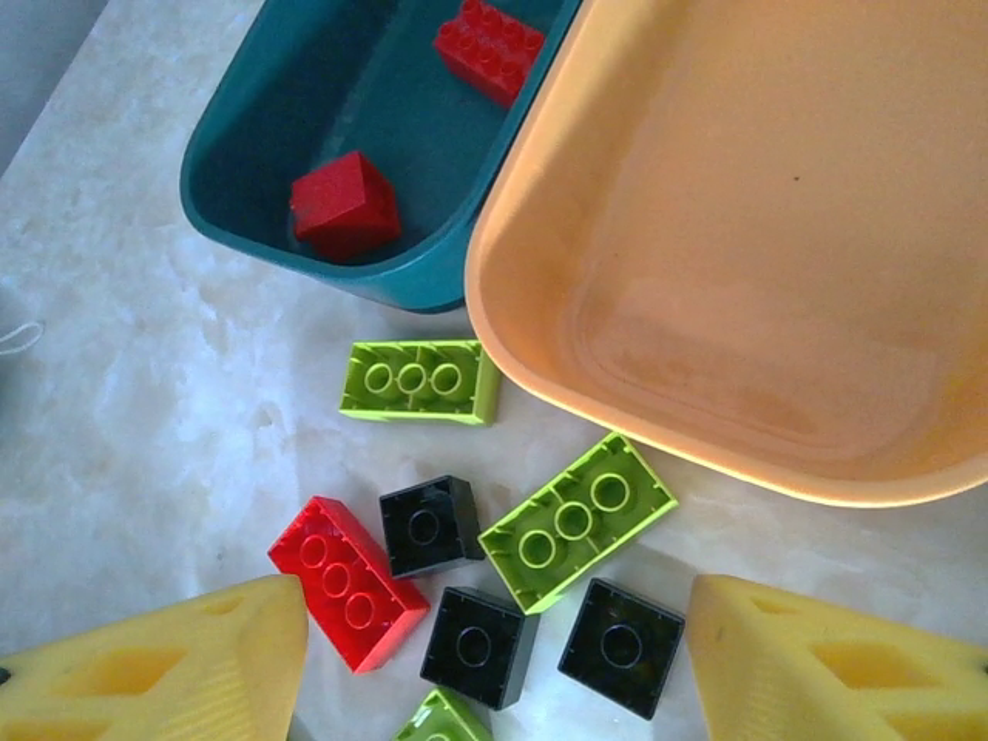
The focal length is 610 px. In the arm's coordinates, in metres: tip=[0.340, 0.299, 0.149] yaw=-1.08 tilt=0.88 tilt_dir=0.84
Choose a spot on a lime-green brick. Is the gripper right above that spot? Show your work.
Lime-green brick: at (609, 494)
Going straight down, the gripper lands at: (634, 604)
Error right in the image ~ -0.007 m
Error up in the image ~ 0.036 m
Image right, in the arm's axes = (cos(yaw), sin(yaw)) = (cos(-1.08), sin(-1.08)) = (0.471, -0.882)
Image up, in the arm's axes = (-sin(yaw), cos(yaw)) = (0.882, 0.471)
Move = error right * image right + error up * image up = -0.007 * (0.471, -0.882) + 0.036 * (0.882, 0.471) = (0.028, 0.023) m
New position = tip + move = (0.340, 0.299) + (0.028, 0.023) = (0.368, 0.322) m
Length of the move = sqrt(0.028**2 + 0.023**2) = 0.036 m
Lined up (within 0.02 m)? 0.036 >= 0.02, so no
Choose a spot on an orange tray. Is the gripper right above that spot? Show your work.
Orange tray: at (729, 247)
Going straight down, the gripper lands at: (634, 604)
Error right in the image ~ 0.045 m
Error up in the image ~ 0.129 m
Image right, in the arm's axes = (cos(yaw), sin(yaw)) = (cos(-1.08), sin(-1.08)) = (0.471, -0.882)
Image up, in the arm's axes = (-sin(yaw), cos(yaw)) = (0.882, 0.471)
Move = error right * image right + error up * image up = 0.045 * (0.471, -0.882) + 0.129 * (0.882, 0.471) = (0.135, 0.021) m
New position = tip + move = (0.340, 0.299) + (0.135, 0.021) = (0.475, 0.320) m
Length of the move = sqrt(0.135**2 + 0.021**2) = 0.137 m
Lined up (within 0.02 m)? 0.137 >= 0.02, so no
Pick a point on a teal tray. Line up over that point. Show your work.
Teal tray: at (331, 77)
Going straight down, the gripper lands at: (634, 604)
Error right in the image ~ -0.135 m
Error up in the image ~ 0.265 m
Image right, in the arm's axes = (cos(yaw), sin(yaw)) = (cos(-1.08), sin(-1.08)) = (0.471, -0.882)
Image up, in the arm's axes = (-sin(yaw), cos(yaw)) = (0.882, 0.471)
Move = error right * image right + error up * image up = -0.135 * (0.471, -0.882) + 0.265 * (0.882, 0.471) = (0.170, 0.244) m
New position = tip + move = (0.340, 0.299) + (0.170, 0.244) = (0.510, 0.543) m
Length of the move = sqrt(0.170**2 + 0.244**2) = 0.297 m
Lined up before the move (within 0.02 m)? 0.297 >= 0.02, so no
